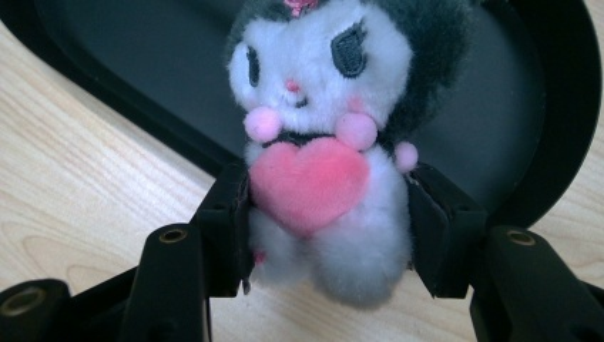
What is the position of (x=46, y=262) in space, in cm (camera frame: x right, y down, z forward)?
(-14.0, 5.1, 16.9)

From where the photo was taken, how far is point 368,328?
158mm

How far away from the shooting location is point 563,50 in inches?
5.43

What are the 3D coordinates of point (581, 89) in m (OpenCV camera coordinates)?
(0.118, -0.034, 0.130)

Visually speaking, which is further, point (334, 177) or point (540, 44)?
point (540, 44)

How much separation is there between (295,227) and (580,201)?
15.9cm

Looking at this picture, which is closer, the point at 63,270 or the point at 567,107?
the point at 567,107

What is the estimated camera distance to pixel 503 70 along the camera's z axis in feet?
0.505

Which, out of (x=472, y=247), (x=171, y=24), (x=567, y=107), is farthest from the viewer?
(x=171, y=24)

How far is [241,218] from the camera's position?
78 mm

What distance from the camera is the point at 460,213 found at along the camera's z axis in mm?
70

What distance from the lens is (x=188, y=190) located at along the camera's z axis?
0.540ft

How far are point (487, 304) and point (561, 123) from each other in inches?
4.62

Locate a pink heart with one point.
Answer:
(321,143)

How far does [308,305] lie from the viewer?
160mm

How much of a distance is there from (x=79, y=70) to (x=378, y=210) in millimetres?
179

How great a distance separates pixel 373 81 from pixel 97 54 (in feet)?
0.547

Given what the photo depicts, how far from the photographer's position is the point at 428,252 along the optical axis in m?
0.079
